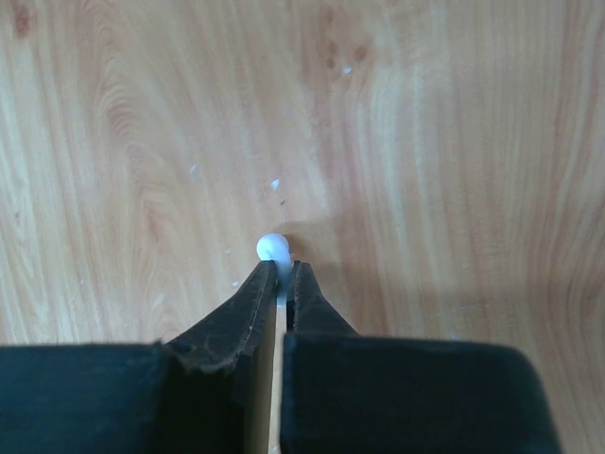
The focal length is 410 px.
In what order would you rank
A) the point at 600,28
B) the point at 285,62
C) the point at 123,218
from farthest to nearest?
1. the point at 123,218
2. the point at 285,62
3. the point at 600,28

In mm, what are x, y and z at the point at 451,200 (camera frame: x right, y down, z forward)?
(53, -10, 144)

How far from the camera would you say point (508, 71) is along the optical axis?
5.25 inches

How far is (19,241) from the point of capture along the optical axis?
22.1 cm

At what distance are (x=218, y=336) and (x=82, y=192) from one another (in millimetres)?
157

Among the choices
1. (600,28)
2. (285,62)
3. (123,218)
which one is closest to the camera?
(600,28)

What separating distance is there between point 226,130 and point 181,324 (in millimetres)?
92

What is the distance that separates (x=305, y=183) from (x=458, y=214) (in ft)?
0.190

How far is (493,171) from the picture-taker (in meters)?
0.138

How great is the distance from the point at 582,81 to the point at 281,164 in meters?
0.105

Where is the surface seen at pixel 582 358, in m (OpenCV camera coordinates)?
(0.094, 0.044, 0.136)

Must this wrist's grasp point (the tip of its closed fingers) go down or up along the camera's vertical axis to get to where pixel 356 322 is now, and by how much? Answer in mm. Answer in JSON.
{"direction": "down", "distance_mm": 20}

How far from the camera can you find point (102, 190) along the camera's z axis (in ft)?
0.646

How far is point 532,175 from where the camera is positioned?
0.135 metres

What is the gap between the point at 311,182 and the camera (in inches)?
6.32

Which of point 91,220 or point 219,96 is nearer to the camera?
point 219,96

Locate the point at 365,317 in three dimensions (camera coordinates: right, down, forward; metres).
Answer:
(0.025, 0.035, 0.160)

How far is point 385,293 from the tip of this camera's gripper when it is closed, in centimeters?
4.2

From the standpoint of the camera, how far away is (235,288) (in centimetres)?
17.8

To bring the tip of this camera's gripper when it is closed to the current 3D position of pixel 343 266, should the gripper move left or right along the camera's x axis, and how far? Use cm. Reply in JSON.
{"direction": "right", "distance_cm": 2.5}

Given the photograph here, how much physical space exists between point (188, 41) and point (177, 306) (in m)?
0.119

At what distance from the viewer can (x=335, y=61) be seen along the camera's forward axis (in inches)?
5.97

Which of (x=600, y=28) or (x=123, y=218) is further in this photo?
(x=123, y=218)

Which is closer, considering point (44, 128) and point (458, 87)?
point (458, 87)

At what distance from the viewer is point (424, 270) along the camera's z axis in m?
0.150

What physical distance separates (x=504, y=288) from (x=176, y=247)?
13.6 centimetres

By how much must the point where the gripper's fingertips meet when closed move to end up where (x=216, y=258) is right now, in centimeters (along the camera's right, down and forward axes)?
(-2.9, -0.3, 3.0)
